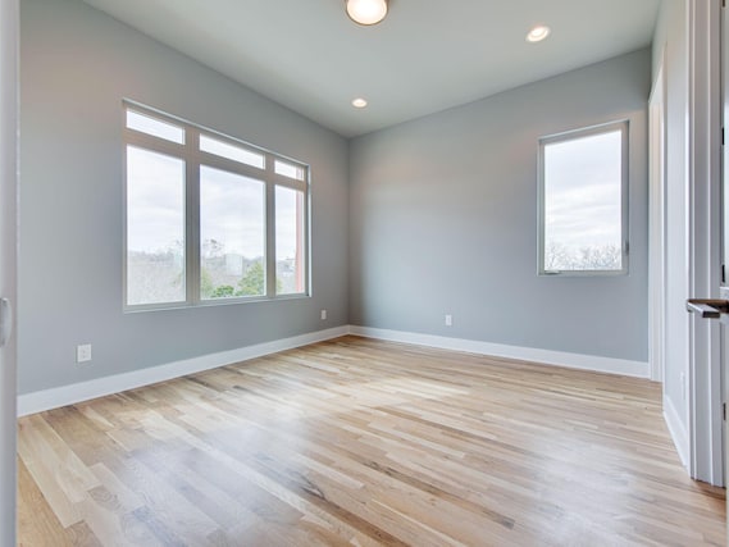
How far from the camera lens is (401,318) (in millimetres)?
4300

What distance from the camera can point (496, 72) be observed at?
3.14 metres

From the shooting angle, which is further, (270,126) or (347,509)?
(270,126)

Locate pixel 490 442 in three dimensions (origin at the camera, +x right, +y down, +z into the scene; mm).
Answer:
(698, 934, 1780)

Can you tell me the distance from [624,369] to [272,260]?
146 inches

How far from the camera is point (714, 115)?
1339mm

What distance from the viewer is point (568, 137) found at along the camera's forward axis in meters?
3.17

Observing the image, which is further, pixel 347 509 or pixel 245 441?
pixel 245 441

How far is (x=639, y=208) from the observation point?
2.76 metres

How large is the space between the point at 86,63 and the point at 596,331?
4.70 meters

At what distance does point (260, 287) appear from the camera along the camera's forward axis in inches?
150

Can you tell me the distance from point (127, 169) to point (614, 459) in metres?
3.79

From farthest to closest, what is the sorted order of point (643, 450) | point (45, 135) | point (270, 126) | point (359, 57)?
point (270, 126) → point (359, 57) → point (45, 135) → point (643, 450)

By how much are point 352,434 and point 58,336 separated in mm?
2160

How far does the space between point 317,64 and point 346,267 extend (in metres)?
2.57

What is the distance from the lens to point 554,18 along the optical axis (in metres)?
2.44

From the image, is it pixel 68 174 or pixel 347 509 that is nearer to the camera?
pixel 347 509

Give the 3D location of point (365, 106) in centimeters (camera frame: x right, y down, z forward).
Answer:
(3, -197, 390)

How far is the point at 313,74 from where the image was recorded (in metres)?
3.28

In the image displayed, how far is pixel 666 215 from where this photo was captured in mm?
2035

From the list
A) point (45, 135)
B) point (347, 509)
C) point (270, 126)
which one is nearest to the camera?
point (347, 509)

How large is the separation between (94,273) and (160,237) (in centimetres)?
56

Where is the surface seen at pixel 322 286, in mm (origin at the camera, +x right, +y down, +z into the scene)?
(-556, 175, 4488)
